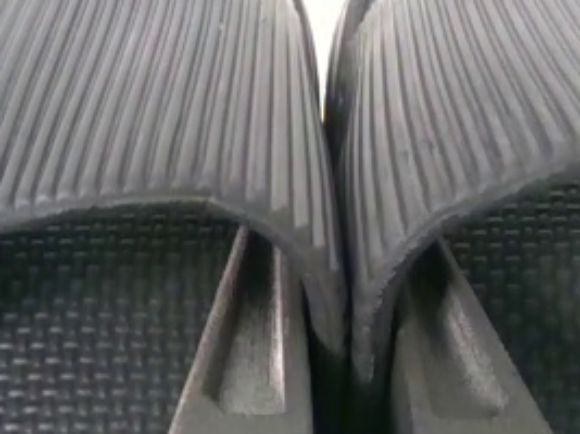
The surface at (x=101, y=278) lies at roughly 98 mm from the camera.
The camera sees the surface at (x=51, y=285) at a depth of 97 mm.
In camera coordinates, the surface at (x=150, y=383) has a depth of 89 mm.
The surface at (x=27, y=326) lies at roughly 92 mm from the camera.
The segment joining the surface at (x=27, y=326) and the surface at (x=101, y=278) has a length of 11 mm.
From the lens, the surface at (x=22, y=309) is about 94 mm away.
